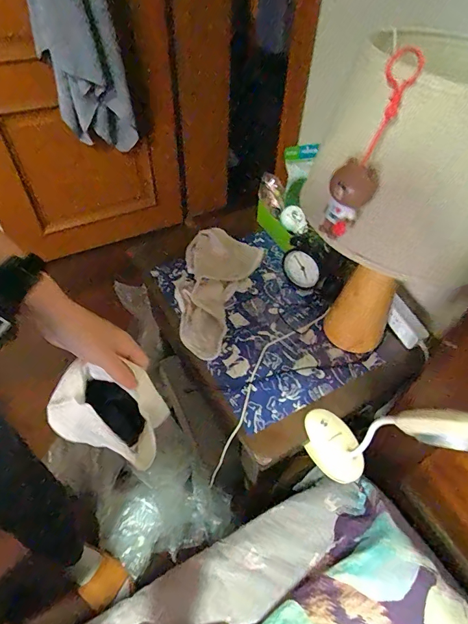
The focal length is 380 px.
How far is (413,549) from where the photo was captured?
514mm

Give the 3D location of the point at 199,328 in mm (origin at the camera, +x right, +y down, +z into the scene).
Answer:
(-68, 34, 758)

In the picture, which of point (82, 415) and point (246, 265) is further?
point (246, 265)

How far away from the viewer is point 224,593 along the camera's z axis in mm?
571

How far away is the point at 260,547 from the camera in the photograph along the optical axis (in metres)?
0.612

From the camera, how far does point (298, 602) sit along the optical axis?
1.630 ft

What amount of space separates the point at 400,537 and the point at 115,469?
819 mm

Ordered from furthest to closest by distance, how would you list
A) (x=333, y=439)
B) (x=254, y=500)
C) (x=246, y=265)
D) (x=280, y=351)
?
(x=254, y=500)
(x=246, y=265)
(x=280, y=351)
(x=333, y=439)

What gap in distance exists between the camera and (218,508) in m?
1.031

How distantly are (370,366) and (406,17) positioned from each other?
535 millimetres

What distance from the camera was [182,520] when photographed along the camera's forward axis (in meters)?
1.043

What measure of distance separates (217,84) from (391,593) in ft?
3.654

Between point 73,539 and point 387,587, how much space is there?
84.6cm

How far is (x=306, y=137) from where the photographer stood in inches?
34.46

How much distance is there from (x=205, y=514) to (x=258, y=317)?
1.998 feet

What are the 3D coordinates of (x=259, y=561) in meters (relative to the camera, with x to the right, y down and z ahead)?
(0.041, 0.393, 0.596)

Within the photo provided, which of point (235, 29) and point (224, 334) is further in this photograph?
point (235, 29)

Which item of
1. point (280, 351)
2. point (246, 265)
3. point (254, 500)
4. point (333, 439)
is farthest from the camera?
point (254, 500)

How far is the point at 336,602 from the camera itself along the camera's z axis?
485mm

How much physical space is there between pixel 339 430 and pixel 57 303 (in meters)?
0.460

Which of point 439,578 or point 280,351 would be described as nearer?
point 439,578

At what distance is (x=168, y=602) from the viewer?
0.573m

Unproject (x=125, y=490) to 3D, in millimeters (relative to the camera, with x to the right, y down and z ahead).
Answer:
(-308, 508, 1080)
